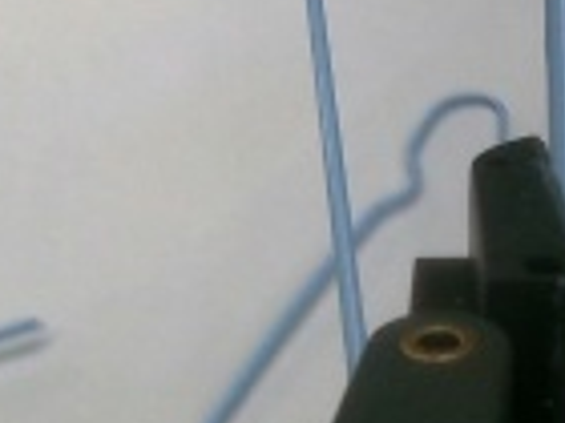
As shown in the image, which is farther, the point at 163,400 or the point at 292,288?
the point at 292,288

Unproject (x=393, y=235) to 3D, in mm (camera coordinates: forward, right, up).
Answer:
(346, 44, -9)

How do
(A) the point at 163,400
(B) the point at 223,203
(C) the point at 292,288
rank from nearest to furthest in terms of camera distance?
(A) the point at 163,400, (C) the point at 292,288, (B) the point at 223,203

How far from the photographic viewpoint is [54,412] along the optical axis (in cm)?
30.3

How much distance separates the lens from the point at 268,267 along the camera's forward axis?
33.9cm

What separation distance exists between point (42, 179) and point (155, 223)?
0.05 meters

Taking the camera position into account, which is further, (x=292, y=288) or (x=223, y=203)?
(x=223, y=203)

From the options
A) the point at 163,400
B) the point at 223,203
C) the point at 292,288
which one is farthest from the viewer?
the point at 223,203

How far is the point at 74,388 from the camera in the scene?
1.012ft

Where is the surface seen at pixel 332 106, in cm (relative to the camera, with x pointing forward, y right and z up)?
(39.3, 2.3, 4.5)

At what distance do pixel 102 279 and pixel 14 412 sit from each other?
58 millimetres

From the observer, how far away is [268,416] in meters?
0.29

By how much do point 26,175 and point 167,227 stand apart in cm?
6.2

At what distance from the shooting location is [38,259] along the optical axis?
34.9 centimetres

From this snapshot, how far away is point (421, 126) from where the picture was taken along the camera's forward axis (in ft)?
1.27

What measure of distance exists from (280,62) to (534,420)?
352 mm

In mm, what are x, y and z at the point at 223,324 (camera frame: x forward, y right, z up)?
(323, -19, -40)

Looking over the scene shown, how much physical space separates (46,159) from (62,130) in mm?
17

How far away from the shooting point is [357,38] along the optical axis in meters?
0.43

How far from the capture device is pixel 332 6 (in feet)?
1.48

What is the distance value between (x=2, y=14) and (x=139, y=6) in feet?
0.19

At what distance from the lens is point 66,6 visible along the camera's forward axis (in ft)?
1.49
